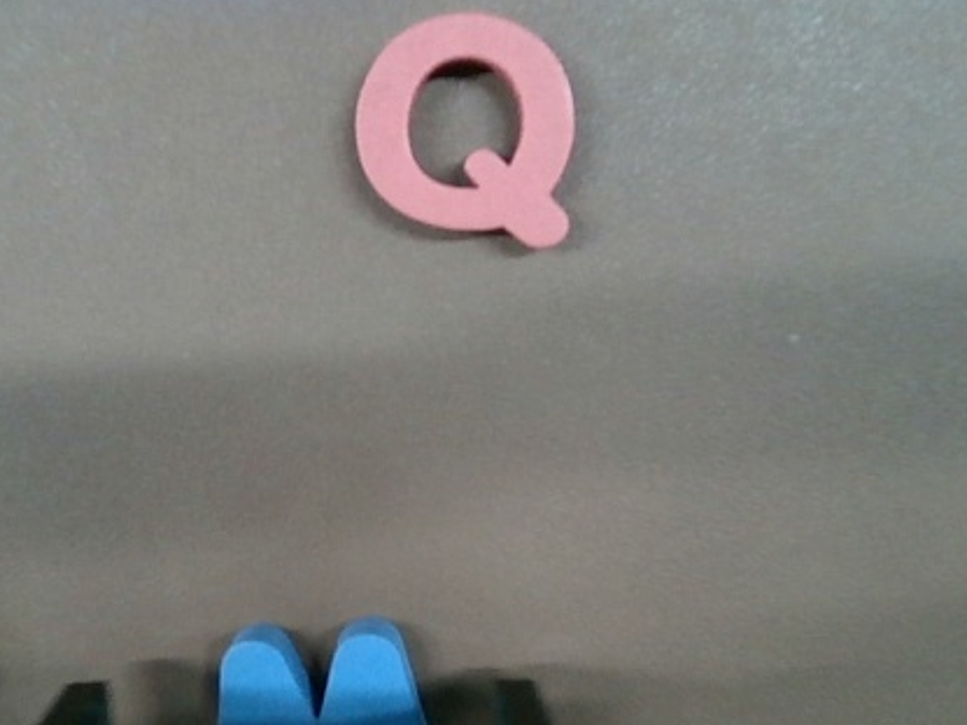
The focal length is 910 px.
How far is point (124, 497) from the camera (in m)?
0.154
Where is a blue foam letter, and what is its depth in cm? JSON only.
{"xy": [266, 716], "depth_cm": 14.6}
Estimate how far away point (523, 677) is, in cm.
15.4
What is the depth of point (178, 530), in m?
0.154
